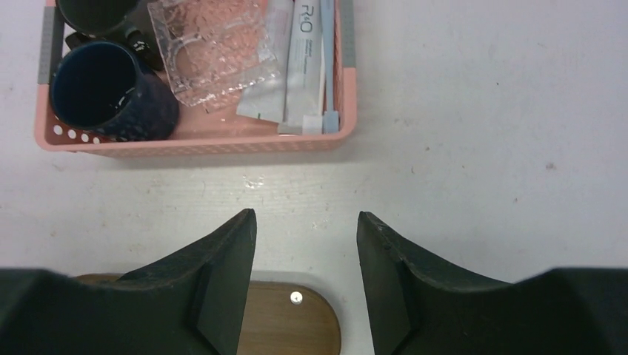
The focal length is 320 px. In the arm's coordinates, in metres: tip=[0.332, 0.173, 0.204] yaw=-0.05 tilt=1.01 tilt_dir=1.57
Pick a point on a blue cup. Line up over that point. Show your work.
Blue cup: at (114, 101)
Spot straight below the gripper: (320, 219)
Gap right in the picture: about -0.233 m
Gap up in the picture: about 0.132 m
Picture right, in the arm's axes = (cos(yaw), sin(yaw)) = (cos(-0.05), sin(-0.05)) = (0.999, -0.050)
Picture up, in the arm's axes = (-sin(yaw), cos(yaw)) = (0.050, 0.999)
Move = gap right * picture right + gap up * picture up = -0.233 * (0.999, -0.050) + 0.132 * (0.050, 0.999) = (-0.226, 0.144) m
Goal = tip + move = (0.332, 0.173) + (-0.226, 0.144) = (0.106, 0.317) m
Length of the move = sqrt((-0.226)^2 + 0.144^2) = 0.268 m
Already lined up (within 0.02 m)? 0.268 >= 0.02, so no
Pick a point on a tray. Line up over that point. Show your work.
Tray: at (201, 129)
Spot straight below the gripper: (320, 219)
Gap right in the picture: about -0.136 m
Gap up in the picture: about 0.103 m
Picture right, in the arm's axes = (cos(yaw), sin(yaw)) = (cos(-0.05), sin(-0.05)) = (0.999, -0.050)
Picture up, in the arm's axes = (-sin(yaw), cos(yaw)) = (0.050, 0.999)
Move = gap right * picture right + gap up * picture up = -0.136 * (0.999, -0.050) + 0.103 * (0.050, 0.999) = (-0.131, 0.110) m
Goal = tip + move = (0.332, 0.173) + (-0.131, 0.110) = (0.201, 0.283) m
Length of the move = sqrt((-0.131)^2 + 0.110^2) = 0.171 m
Already lined up (within 0.02 m)? 0.171 >= 0.02, so no
